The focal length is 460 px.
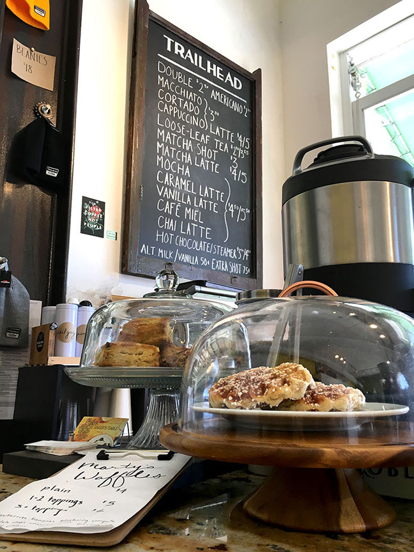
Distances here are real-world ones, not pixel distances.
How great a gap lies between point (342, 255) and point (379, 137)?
206 cm

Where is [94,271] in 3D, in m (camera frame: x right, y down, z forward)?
(-0.49, -0.02, 2.00)

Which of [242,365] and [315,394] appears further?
[242,365]

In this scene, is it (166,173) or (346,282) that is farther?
(166,173)

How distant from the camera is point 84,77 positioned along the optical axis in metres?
2.13

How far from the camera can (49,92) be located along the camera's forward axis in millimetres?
2088

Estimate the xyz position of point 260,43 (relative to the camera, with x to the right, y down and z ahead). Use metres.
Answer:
(0.36, -1.56, 3.10)

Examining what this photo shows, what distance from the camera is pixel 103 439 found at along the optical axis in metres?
0.89

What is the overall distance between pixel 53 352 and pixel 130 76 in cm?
145

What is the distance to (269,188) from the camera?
296cm

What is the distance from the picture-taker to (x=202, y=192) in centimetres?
253

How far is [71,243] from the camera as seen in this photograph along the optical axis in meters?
1.94

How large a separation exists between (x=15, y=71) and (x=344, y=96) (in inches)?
77.1

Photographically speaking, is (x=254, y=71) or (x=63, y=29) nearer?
(x=63, y=29)

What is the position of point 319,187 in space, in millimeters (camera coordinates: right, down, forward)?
(291, -228, 1186)

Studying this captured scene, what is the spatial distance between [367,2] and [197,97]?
1177 mm

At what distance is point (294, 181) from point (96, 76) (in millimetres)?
1380

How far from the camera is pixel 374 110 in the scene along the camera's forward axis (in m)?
2.86

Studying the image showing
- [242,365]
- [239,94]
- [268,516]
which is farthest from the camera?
[239,94]

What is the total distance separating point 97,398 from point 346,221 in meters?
0.87

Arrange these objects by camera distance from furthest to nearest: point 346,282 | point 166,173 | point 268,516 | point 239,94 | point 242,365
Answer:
1. point 239,94
2. point 166,173
3. point 346,282
4. point 242,365
5. point 268,516

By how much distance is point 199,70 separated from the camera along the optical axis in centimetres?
264

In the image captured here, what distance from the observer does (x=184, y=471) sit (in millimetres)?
647
